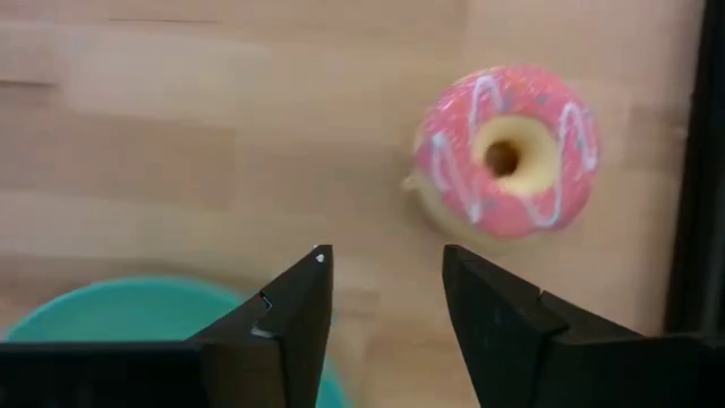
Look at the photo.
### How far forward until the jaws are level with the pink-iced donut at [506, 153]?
About 7.2 centimeters.

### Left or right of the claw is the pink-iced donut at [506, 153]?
Right.

